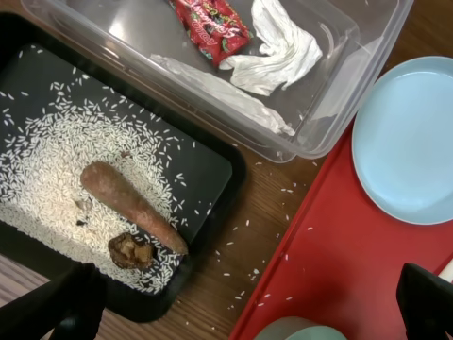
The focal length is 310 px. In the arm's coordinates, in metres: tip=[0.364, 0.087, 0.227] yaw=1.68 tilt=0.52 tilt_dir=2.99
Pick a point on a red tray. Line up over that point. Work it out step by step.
Red tray: at (338, 261)
Spot straight below the gripper: (218, 211)
Offset right in the image ≈ 0.137 m
Offset up in the image ≈ -0.056 m
Image right, in the arm's axes = (cos(yaw), sin(yaw)) = (cos(1.68), sin(1.68)) = (-0.109, 0.994)
Image up, in the arm's axes = (-sin(yaw), cos(yaw)) = (-0.994, -0.109)
Move = offset right * image right + offset up * image up = 0.137 * (-0.109, 0.994) + (-0.056) * (-0.994, -0.109) = (0.041, 0.142) m
Goal = tip + move = (0.364, 0.087) + (0.041, 0.142) = (0.405, 0.229) m
Length of the move = sqrt(0.041^2 + 0.142^2) = 0.148 m
Lined up before the move (within 0.02 m)? 0.148 >= 0.02, so no
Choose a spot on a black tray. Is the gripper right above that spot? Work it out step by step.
Black tray: at (7, 34)
Spot straight below the gripper: (218, 211)
Offset right in the image ≈ -0.206 m
Offset up in the image ≈ 0.169 m
Image right, in the arm's axes = (cos(yaw), sin(yaw)) = (cos(1.68), sin(1.68)) = (-0.109, 0.994)
Image up, in the arm's axes = (-sin(yaw), cos(yaw)) = (-0.994, -0.109)
Move = offset right * image right + offset up * image up = -0.206 * (-0.109, 0.994) + 0.169 * (-0.994, -0.109) = (-0.146, -0.223) m
Goal = tip + move = (0.364, 0.087) + (-0.146, -0.223) = (0.218, -0.136) m
Length of the move = sqrt((-0.146)^2 + (-0.223)^2) = 0.267 m
Lined up (within 0.02 m)? 0.267 >= 0.02, so no
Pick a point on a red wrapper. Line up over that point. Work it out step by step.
Red wrapper: at (218, 32)
Spot straight below the gripper: (218, 211)
Offset right in the image ≈ -0.004 m
Offset up in the image ≈ 0.183 m
Image right, in the arm's axes = (cos(yaw), sin(yaw)) = (cos(1.68), sin(1.68)) = (-0.109, 0.994)
Image up, in the arm's axes = (-sin(yaw), cos(yaw)) = (-0.994, -0.109)
Move = offset right * image right + offset up * image up = -0.004 * (-0.109, 0.994) + 0.183 * (-0.994, -0.109) = (-0.181, -0.024) m
Goal = tip + move = (0.364, 0.087) + (-0.181, -0.024) = (0.183, 0.063) m
Length of the move = sqrt((-0.181)^2 + (-0.024)^2) = 0.183 m
Lined up before the move (within 0.02 m)? 0.183 >= 0.02, so no
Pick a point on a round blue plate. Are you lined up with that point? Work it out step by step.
Round blue plate: at (430, 138)
Spot straight below the gripper: (218, 211)
Offset right in the image ≈ 0.247 m
Offset up in the image ≈ 0.087 m
Image right, in the arm's axes = (cos(yaw), sin(yaw)) = (cos(1.68), sin(1.68)) = (-0.109, 0.994)
Image up, in the arm's axes = (-sin(yaw), cos(yaw)) = (-0.994, -0.109)
Move = offset right * image right + offset up * image up = 0.247 * (-0.109, 0.994) + 0.087 * (-0.994, -0.109) = (-0.113, 0.236) m
Goal = tip + move = (0.364, 0.087) + (-0.113, 0.236) = (0.251, 0.323) m
Length of the move = sqrt((-0.113)^2 + 0.236^2) = 0.262 m
Lined up (within 0.02 m)? 0.262 >= 0.02, so no
